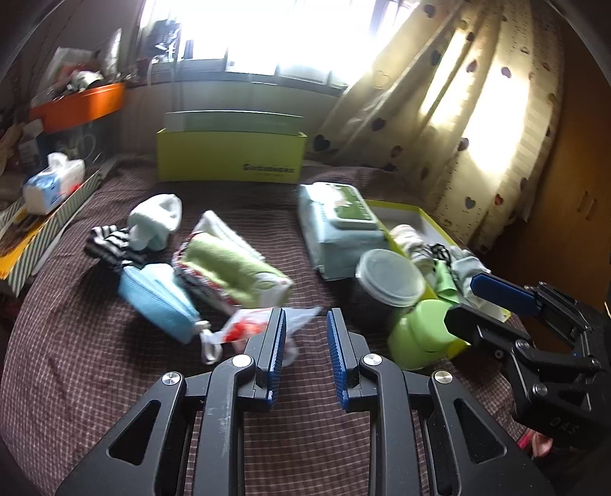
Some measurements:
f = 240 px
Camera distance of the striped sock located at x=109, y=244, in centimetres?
17.8
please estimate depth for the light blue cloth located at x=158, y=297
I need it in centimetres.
16.6
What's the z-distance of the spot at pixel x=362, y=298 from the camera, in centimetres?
21.6
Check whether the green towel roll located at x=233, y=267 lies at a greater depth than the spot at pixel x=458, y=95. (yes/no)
no
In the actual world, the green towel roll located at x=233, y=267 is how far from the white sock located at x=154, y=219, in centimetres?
11.7
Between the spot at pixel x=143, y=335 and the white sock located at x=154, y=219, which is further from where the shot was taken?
white sock located at x=154, y=219
